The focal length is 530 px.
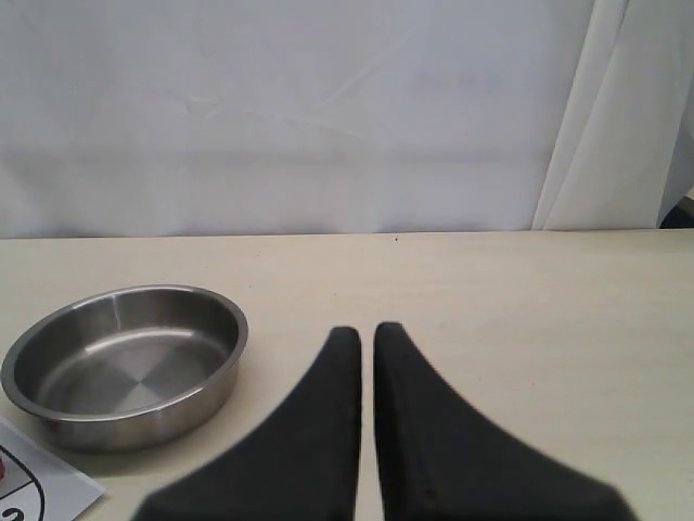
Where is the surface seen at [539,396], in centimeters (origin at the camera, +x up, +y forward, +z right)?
(-12.8, 44.0, 15.8)

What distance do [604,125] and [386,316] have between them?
15.51 inches

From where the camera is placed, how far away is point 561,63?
2.152 feet

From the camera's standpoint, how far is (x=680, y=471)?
1.223 feet

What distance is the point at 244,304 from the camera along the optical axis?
559 mm

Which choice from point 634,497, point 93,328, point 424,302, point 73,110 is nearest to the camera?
point 634,497

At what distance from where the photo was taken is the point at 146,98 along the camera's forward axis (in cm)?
62.9

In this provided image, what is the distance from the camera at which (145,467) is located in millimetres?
364

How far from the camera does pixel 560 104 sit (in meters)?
0.681

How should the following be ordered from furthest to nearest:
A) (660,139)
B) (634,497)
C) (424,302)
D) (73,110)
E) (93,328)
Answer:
(660,139) → (73,110) → (424,302) → (93,328) → (634,497)

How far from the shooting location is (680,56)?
654 millimetres

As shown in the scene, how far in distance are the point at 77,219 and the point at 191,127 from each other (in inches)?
7.82

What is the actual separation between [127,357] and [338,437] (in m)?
0.449

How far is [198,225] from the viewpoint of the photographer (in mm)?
717

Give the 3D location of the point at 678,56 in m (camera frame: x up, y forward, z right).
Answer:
(0.222, 0.654, 0.403)

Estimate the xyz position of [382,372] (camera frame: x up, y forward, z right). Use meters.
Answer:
(-0.023, 0.095, 0.006)

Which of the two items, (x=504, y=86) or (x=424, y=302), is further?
(x=504, y=86)

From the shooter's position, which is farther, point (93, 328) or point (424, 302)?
point (424, 302)

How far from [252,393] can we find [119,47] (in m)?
0.416

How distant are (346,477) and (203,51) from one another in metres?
0.621

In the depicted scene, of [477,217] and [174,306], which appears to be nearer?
[174,306]

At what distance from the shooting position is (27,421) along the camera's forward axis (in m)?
0.397

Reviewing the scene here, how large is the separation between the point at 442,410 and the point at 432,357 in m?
0.418
